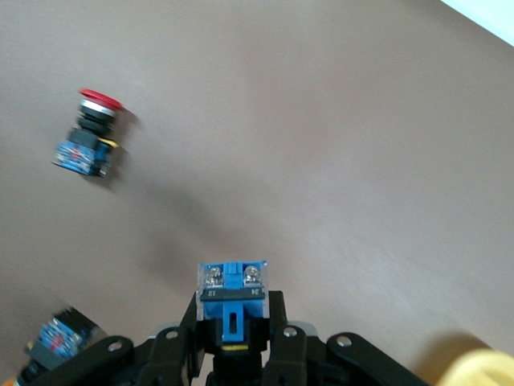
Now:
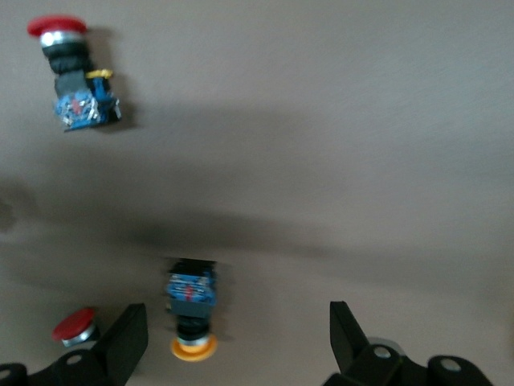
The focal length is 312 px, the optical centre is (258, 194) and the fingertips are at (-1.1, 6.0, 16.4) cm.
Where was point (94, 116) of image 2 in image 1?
[83, 167]
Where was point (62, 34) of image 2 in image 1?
[101, 107]
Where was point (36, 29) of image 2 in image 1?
[85, 94]
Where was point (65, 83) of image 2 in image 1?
[80, 135]
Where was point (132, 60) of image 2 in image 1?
[138, 145]
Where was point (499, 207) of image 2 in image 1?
out of view
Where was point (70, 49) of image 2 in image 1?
[100, 117]
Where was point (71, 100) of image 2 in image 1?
[74, 147]
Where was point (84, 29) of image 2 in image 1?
[119, 109]
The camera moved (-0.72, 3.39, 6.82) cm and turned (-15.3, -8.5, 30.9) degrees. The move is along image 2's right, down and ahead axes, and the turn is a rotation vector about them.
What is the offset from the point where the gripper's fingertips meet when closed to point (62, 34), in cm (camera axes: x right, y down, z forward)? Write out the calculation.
In image 1: (101, 107)
Lens distortion: small
Corrected for the turn = (101, 107) rotated by (15.3, 8.5, -30.9) degrees = (101, 109)
Parallax in y = 109 - 34 = 75 px
Pixels from centre = 109 - 194 = -85 px
Depth = (focal length · move down - pixels from centre · move ahead) / parallax = (312 · 3.39 - (-85) · 6.82) / 75 = (1057.68 - (-579.7)) / 75 = 1637.38 / 75 = 21.8 cm
Right of the camera ≈ -13.9 cm
Down from the camera ≈ -11.2 cm
From the fingertips = (right, down, depth) - fingertips = (-13.9, -11.2, 21.8) - (-1.1, 6.0, 16.4) = (-12.8, -17.2, 5.4) cm
Would the fingertips close on that exact spot? no
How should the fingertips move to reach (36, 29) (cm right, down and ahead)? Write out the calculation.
In image 1: (85, 94)
Lens distortion: small
Corrected for the turn = (85, 94) rotated by (15.3, 8.5, -30.9) degrees = (81, 106)
Parallax in y = 106 - 29 = 77 px
Pixels from centre = 106 - 194 = -88 px
Depth = (focal length · move down - pixels from centre · move ahead) / parallax = (312 · 3.39 - (-88) · 6.82) / 77 = (1057.68 - (-600.16)) / 77 = 1657.84 / 77 = 21.5 cm
Right of the camera ≈ -15.5 cm
Down from the camera ≈ -11.4 cm
From the fingertips = (right, down, depth) - fingertips = (-15.5, -11.4, 21.5) - (-1.1, 6.0, 16.4) = (-14.4, -17.4, 5.1) cm
Would the fingertips close on that exact spot? no
